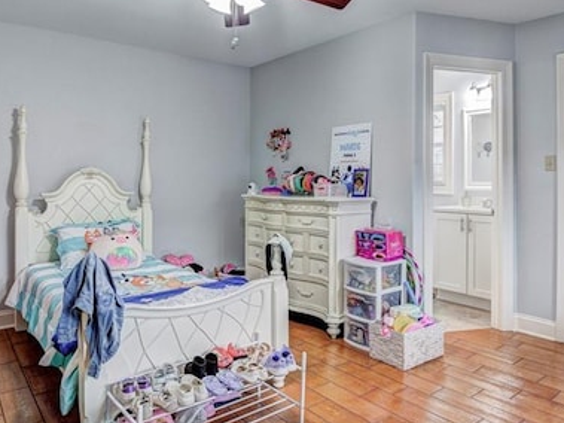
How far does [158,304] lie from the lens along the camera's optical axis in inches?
102

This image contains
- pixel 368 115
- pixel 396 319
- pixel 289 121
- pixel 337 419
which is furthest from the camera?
pixel 289 121

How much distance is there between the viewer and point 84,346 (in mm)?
2146

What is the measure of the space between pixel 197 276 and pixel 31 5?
2388 millimetres

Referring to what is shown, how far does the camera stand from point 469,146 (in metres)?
4.83

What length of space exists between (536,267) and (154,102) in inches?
150

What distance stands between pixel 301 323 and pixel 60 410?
6.68 ft

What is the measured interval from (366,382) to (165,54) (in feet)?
11.8

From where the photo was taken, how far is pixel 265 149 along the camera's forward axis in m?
5.04

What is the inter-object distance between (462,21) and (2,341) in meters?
4.38

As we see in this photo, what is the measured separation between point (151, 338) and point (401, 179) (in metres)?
2.19

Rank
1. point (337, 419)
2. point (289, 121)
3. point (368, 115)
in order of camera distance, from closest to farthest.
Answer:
point (337, 419)
point (368, 115)
point (289, 121)

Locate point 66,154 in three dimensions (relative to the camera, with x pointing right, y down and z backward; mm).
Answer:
(-1933, -529, -4114)

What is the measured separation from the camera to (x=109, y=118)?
4303 mm

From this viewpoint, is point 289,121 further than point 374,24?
Yes

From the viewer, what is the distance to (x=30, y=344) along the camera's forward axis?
3.58 m

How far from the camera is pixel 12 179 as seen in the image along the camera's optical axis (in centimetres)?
387

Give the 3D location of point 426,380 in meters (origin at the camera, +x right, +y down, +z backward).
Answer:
(0.91, 1.05, -2.93)

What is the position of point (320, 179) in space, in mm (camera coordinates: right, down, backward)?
(335, -283, -3838)

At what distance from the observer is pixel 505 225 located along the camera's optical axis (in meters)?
3.71

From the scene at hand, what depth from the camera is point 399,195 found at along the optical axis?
3600 millimetres

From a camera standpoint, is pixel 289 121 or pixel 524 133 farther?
pixel 289 121
